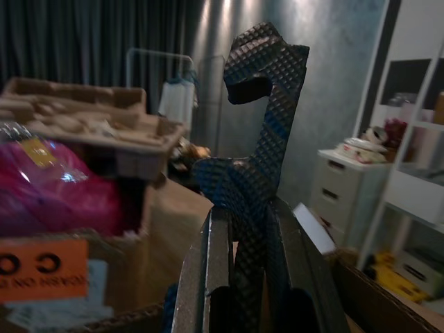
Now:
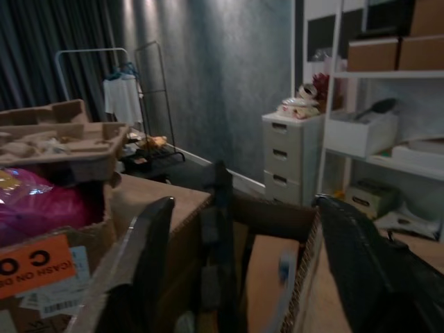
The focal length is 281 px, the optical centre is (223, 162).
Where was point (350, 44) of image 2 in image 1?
[442, 93]
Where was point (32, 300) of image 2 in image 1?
[25, 315]
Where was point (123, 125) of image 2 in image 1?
[180, 125]
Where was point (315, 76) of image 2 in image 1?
[388, 121]
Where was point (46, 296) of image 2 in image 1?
[43, 314]
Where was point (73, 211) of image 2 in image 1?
[104, 210]
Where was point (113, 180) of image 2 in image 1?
[157, 182]
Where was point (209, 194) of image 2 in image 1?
moved
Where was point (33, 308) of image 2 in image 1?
[23, 325]
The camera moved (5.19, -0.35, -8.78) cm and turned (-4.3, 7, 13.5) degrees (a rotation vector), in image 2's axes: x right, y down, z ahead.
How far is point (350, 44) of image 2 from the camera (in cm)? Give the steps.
In image 1: (442, 93)
Lens distortion: small
Corrected for the turn = (442, 93) rotated by (4.3, -7, -13.5) degrees = (374, 33)
Parallax in x = 374 − 350 = 24 px
Pixels from centre = 374 − 223 = 151 px
Depth = (focal length × move right − pixels from centre × move ahead) / parallax = (281 × 5.19 − 151 × (-8.78)) / 24 = (1458.39 − (-1325.78)) / 24 = 2784.17 / 24 = 116.0 cm
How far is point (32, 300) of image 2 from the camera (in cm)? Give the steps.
In image 1: (25, 315)
Lens distortion: small
Corrected for the turn = (25, 315) rotated by (4.3, -7, -13.5) degrees = (22, 348)
Parallax in y = 348 − 300 = 48 px
Pixels from centre = 348 − 162 = 186 px
Depth = (focal length × move down − pixels from centre × move ahead) / parallax = (281 × (-0.35) − 186 × (-8.78)) / 48 = (-98.35 − (-1633.08)) / 48 = 1534.73 / 48 = 32.0 cm
